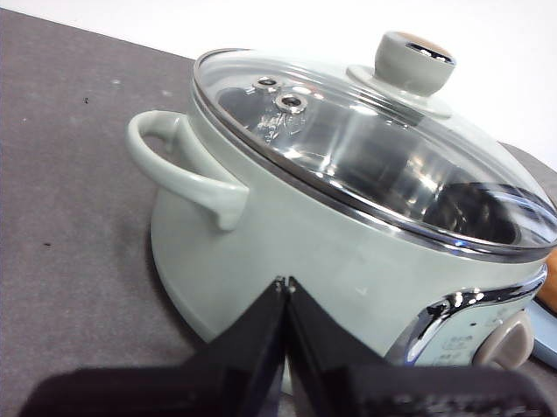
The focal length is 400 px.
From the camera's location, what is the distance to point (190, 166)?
0.656ft

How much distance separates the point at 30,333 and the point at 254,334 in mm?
184

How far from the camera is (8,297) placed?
0.753ft

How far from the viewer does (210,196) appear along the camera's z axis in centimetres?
17.9

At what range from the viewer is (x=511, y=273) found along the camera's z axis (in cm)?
20.0

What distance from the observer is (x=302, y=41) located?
76.9 cm

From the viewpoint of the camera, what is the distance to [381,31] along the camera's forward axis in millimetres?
785

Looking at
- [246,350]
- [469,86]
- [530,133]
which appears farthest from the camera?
[530,133]

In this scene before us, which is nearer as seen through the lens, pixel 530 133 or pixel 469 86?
pixel 469 86

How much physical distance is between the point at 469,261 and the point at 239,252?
0.357ft

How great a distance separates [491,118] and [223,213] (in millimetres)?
959

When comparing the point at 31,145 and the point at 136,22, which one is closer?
the point at 31,145

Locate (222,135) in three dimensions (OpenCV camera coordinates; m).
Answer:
(-0.027, -0.035, 0.189)

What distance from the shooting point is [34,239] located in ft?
0.88

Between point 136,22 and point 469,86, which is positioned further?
point 469,86

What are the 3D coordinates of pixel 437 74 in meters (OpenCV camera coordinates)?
(0.089, -0.075, 0.223)

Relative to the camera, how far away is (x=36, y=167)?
331 millimetres

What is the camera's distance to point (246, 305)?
0.20 m

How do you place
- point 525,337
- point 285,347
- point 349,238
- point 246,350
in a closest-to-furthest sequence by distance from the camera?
point 246,350, point 285,347, point 349,238, point 525,337

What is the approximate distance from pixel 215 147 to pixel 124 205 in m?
0.17

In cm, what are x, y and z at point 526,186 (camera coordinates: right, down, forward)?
(16.9, -1.5, 27.0)

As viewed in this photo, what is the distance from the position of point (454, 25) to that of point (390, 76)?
2.319 feet

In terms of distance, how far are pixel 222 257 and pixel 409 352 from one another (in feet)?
0.34
